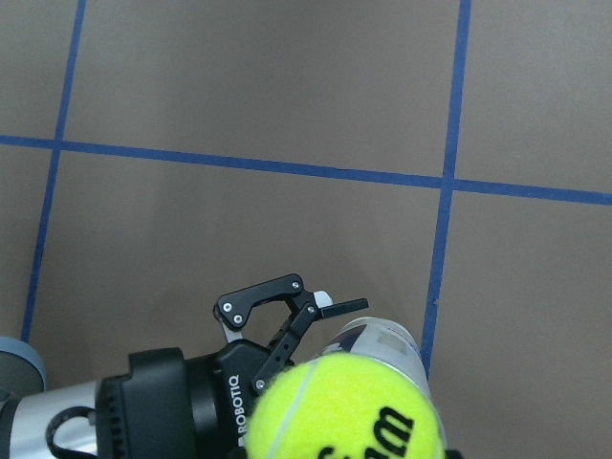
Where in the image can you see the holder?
[387,337]

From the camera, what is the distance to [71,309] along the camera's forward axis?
1.488 ft

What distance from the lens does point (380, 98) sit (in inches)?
16.02

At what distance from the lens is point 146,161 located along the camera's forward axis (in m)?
0.449

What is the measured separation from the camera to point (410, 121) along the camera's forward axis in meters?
0.400

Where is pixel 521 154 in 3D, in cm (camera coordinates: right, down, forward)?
(18.6, -6.3, 38.0)

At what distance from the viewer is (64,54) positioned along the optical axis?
1.569ft

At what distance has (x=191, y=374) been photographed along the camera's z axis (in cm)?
25.0

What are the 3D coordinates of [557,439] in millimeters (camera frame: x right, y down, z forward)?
(205, 172, 358)

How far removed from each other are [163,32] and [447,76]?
289mm

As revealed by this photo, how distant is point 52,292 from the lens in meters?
0.460

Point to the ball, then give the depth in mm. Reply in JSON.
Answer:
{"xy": [344, 414], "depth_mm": 141}

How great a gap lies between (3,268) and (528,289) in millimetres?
523

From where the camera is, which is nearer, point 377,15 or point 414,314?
point 414,314

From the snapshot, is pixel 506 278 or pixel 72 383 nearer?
pixel 506 278

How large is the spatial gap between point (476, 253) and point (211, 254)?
0.798 feet

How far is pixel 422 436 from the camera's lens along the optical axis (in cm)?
14.3

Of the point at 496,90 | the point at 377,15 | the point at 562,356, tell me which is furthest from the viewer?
the point at 377,15

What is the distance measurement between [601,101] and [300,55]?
0.877ft
